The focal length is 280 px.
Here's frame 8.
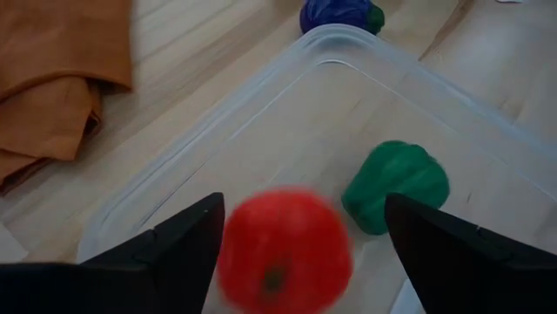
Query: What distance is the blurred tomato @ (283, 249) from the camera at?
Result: approximately 0.108 meters
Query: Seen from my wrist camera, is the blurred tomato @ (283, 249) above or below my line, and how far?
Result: down by 0.014 meters
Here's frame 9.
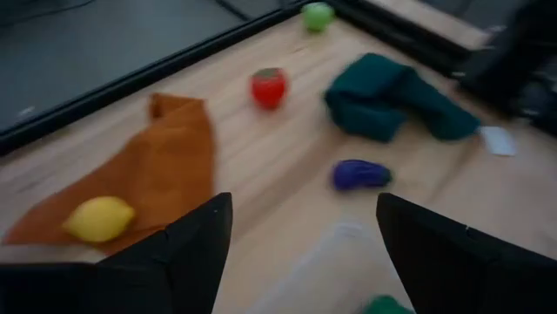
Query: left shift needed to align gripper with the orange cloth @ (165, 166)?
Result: yes
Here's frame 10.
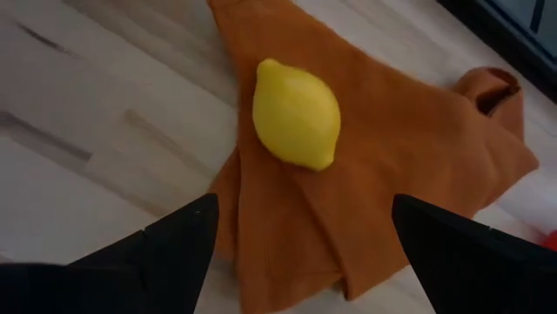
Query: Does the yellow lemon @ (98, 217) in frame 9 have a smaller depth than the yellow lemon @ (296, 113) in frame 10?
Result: no
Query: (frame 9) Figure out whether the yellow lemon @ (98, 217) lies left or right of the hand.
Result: left
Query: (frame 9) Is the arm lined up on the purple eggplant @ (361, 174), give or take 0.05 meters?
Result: no
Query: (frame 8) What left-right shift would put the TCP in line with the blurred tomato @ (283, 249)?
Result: left by 0.009 meters
